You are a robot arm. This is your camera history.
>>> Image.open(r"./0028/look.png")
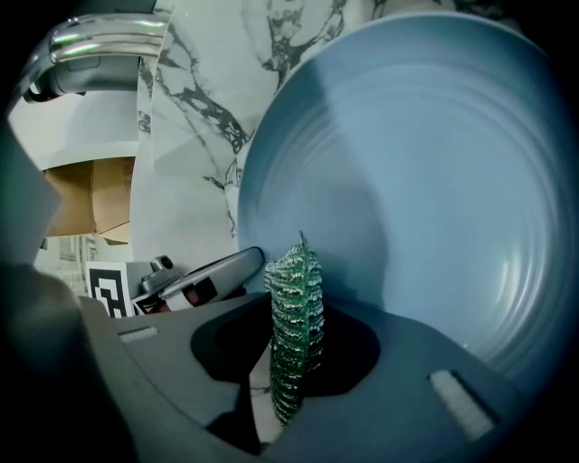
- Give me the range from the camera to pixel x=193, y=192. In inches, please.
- Approximately 8.4 inches
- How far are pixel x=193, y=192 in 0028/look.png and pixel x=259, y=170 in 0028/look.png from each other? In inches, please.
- Approximately 6.8 inches
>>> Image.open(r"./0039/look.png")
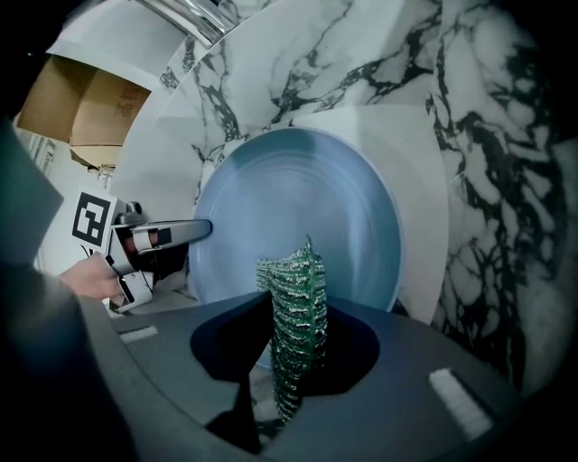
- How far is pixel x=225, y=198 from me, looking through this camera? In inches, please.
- Approximately 7.1 inches
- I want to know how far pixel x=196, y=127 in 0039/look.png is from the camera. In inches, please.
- Approximately 7.0 inches
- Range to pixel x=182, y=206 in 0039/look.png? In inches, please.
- Approximately 9.3 inches
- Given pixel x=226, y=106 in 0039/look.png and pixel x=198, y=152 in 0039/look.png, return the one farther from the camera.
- Pixel x=198, y=152 in 0039/look.png
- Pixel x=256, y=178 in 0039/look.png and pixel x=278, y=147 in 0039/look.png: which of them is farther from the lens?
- Pixel x=256, y=178 in 0039/look.png
